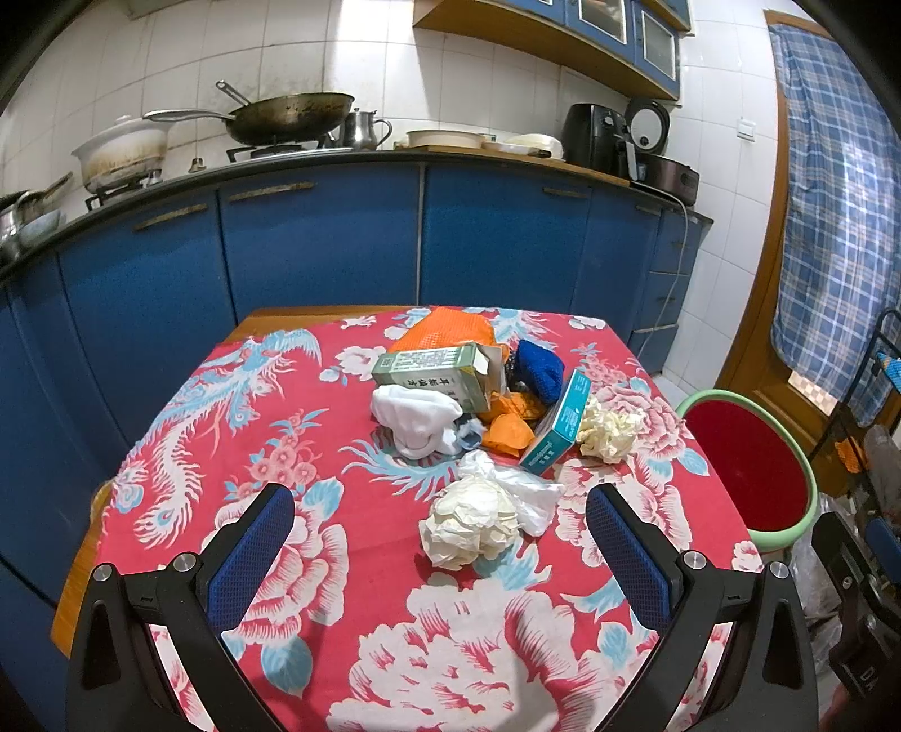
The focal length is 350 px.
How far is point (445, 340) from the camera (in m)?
0.333
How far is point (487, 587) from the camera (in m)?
0.184
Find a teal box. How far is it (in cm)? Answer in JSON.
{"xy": [555, 436], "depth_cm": 22.8}
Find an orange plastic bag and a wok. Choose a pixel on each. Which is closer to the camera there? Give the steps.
Orange plastic bag: pixel (508, 436), depth ≈ 27.3 cm
Wok: pixel (295, 117), depth ≈ 51.6 cm
Compare the depths: 27.3 < 51.6
Answer: orange plastic bag
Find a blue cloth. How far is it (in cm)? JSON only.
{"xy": [539, 367], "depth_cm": 27.4}
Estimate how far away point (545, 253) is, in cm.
80.0
